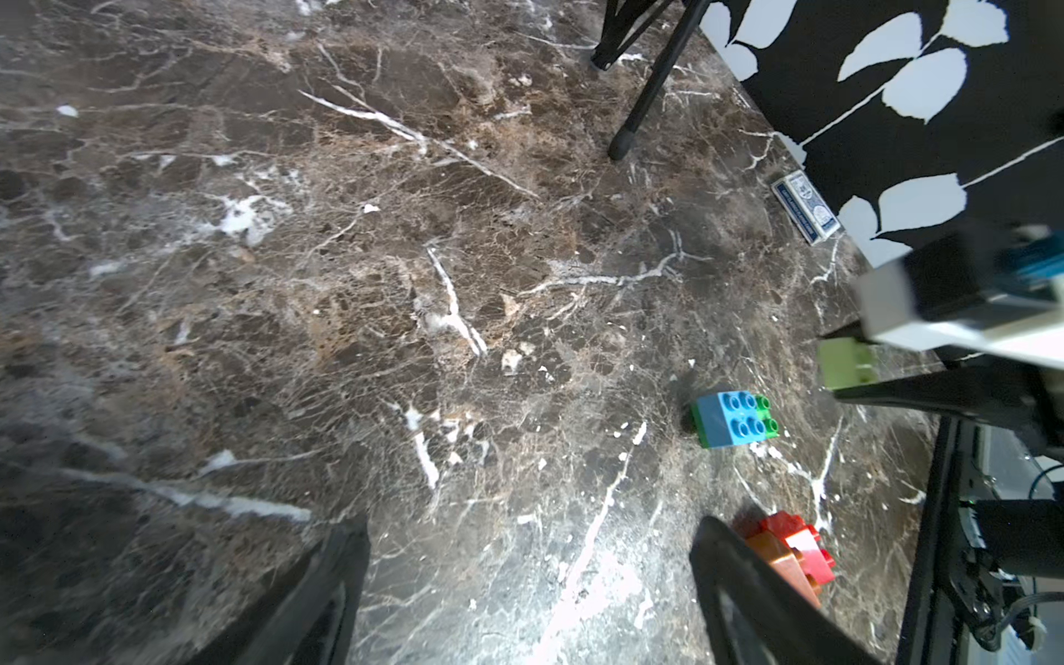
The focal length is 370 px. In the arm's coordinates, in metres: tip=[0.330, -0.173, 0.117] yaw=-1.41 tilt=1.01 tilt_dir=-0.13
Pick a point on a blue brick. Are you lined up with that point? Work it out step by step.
Blue brick: pixel (729, 423)
Spot straight below the gripper: (432, 531)
Error right in the picture: about 0.181 m
Error up in the picture: about 0.058 m
Picture right, in the arm's axes = (cos(yaw), sin(yaw)) = (cos(-1.41), sin(-1.41)) = (0.160, -0.987)
Picture up, in the arm's axes = (-sin(yaw), cos(yaw)) = (0.987, 0.160)
Move = error right * picture right + error up * picture up = 0.181 * (0.160, -0.987) + 0.058 * (0.987, 0.160) = (0.086, -0.169) m
New position = tip + move = (0.330, -0.173) + (0.086, -0.169) = (0.416, -0.342) m
Distance to move = sqrt(0.086^2 + (-0.169)^2) = 0.190 m
Lined up (within 0.02 m)? 0.190 >= 0.02, so no
